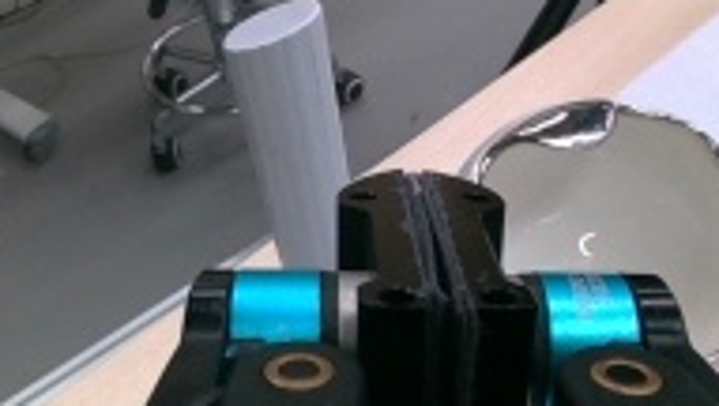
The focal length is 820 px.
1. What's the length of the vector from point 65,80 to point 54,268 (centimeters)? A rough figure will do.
approx. 52 centimetres
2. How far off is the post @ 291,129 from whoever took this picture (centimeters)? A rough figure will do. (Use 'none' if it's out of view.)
approx. 16 centimetres
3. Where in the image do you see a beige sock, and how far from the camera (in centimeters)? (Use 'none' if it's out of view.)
none
